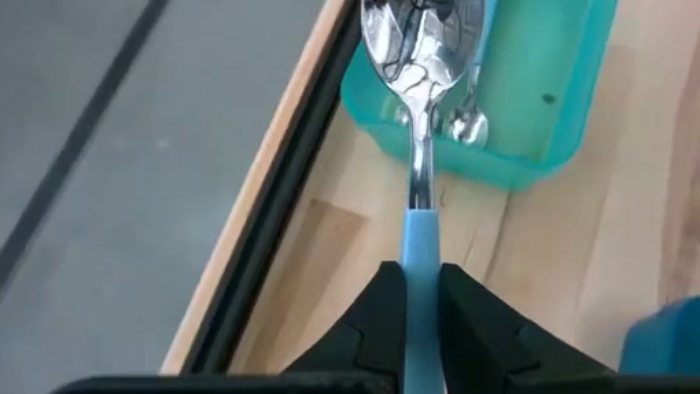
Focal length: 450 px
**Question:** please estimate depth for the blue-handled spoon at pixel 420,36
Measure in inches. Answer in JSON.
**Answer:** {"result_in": 4.2}

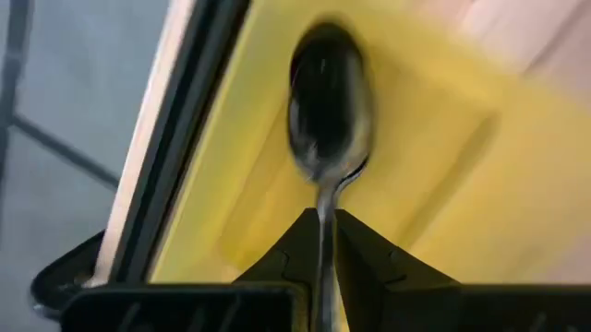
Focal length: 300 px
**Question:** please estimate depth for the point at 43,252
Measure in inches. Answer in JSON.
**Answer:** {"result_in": 59.0}

